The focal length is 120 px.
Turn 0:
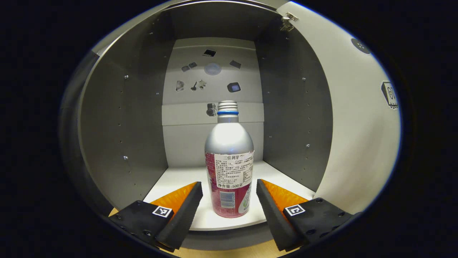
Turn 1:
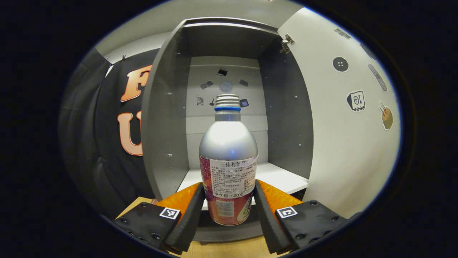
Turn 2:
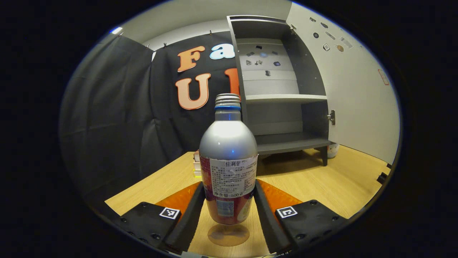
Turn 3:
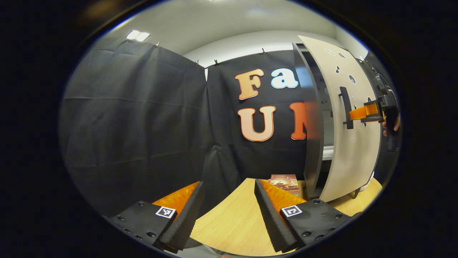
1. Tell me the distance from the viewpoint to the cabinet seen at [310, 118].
about 48.8cm
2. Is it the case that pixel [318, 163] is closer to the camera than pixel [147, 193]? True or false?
true
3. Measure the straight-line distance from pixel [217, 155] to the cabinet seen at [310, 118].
about 84.0cm
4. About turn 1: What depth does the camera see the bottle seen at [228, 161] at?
about 9.4cm
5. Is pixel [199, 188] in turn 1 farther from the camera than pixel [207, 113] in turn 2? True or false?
false
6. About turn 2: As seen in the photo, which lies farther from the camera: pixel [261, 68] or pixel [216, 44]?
pixel [216, 44]
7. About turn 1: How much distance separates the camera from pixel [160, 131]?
about 20.5cm
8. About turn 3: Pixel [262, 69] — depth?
about 90.3cm
